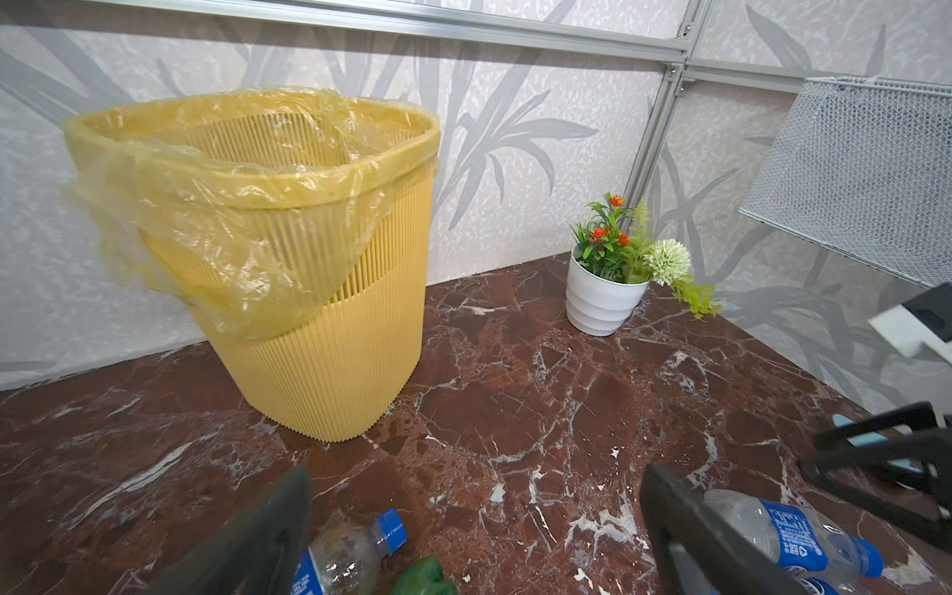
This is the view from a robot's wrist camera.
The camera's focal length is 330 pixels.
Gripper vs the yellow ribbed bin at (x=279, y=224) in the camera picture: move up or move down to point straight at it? up
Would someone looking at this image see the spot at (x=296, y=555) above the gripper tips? no
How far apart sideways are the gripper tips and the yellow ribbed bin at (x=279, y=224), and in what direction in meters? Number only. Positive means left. 0.118
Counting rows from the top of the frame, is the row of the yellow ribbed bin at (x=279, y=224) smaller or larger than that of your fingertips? smaller
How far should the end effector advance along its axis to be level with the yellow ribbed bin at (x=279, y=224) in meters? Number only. 0.143
